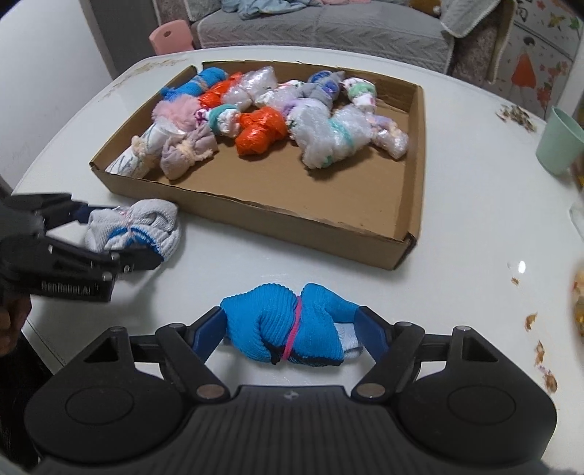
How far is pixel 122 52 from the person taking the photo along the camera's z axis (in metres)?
1.273

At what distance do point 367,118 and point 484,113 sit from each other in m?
0.244

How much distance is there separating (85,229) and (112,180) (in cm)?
7.3

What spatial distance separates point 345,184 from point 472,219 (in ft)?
0.426

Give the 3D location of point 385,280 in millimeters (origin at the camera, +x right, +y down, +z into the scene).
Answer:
(72, 23, 196)

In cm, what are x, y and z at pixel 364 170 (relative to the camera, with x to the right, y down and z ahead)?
(7.0, -7.5, 24.4)

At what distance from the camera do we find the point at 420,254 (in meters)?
0.204

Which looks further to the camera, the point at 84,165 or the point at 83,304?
the point at 84,165

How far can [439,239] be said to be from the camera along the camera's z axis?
209mm

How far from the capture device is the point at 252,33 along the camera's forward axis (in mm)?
916

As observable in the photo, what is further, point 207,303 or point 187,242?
point 187,242

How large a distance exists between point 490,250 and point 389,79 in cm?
22.3

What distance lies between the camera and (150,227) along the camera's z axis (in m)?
0.198

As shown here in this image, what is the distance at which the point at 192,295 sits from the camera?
0.663 feet

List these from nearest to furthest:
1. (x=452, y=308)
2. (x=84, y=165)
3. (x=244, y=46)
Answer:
(x=452, y=308)
(x=84, y=165)
(x=244, y=46)

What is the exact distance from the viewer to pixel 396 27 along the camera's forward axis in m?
0.737

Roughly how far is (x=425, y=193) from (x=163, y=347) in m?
0.246

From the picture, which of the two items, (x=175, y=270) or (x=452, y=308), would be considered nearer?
(x=452, y=308)

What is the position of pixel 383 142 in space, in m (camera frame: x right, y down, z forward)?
(0.091, -0.105, 0.241)

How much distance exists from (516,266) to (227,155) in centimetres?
30.9

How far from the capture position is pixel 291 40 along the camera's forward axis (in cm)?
91.3

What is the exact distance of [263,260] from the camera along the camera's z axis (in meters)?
0.212

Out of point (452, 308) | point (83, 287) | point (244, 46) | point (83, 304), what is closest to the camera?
point (83, 287)
